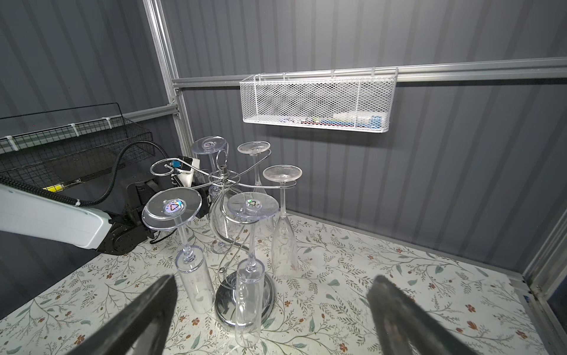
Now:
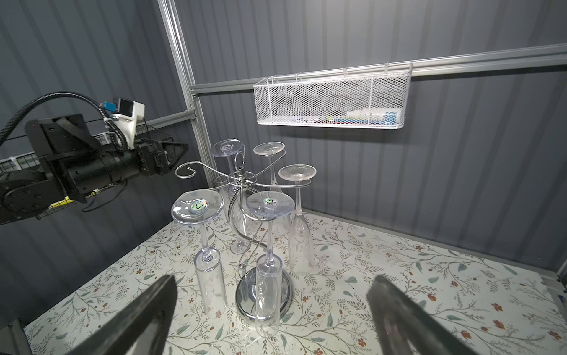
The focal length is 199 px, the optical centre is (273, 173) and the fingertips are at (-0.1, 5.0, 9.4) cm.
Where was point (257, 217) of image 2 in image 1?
[239, 219]
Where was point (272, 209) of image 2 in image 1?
[255, 212]
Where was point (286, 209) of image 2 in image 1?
[269, 212]
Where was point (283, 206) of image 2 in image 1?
[267, 208]
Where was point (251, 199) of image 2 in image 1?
[233, 200]
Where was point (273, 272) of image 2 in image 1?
[255, 278]
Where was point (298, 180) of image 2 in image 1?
[283, 181]
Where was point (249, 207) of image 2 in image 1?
[230, 209]
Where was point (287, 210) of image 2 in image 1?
[270, 212]
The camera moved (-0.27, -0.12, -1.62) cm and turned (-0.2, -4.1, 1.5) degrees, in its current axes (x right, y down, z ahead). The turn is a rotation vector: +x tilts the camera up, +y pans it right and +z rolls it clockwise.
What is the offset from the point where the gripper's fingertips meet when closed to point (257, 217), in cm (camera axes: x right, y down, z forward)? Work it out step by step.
Same point in image 1: (239, 219)
Lens distortion: small
Corrected for the turn = (239, 219) rotated by (0.2, 4.1, -1.5) degrees = (255, 219)
Parallax in x = 255 − 257 = -2 px, too small to triangulate
Depth by eye ≈ 27.1 cm
Right of the camera ≈ -2.1 cm
Down from the camera ≈ 5.6 cm
From the fingertips = (right, down, depth) − fingertips = (-2.1, 5.6, 27.1) − (-0.1, 5.0, 9.4) = (-2.0, 0.6, 17.7) cm
Is that point where the fingertips would close? no
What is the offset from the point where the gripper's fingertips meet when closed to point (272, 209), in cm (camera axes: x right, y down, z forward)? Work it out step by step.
Same point in image 1: (255, 212)
Lens distortion: small
Corrected for the turn = (255, 212) rotated by (0.2, 4.1, -1.5) degrees = (270, 211)
Parallax in x = 270 − 272 = -2 px, too small to triangulate
Depth by eye ≈ 28.0 cm
Right of the camera ≈ -0.2 cm
Down from the camera ≈ 4.8 cm
From the fingertips = (right, down, depth) − fingertips = (-0.2, 4.8, 28.0) − (-0.1, 5.0, 9.4) = (-0.1, -0.2, 18.6) cm
Is that point where the fingertips would close? no
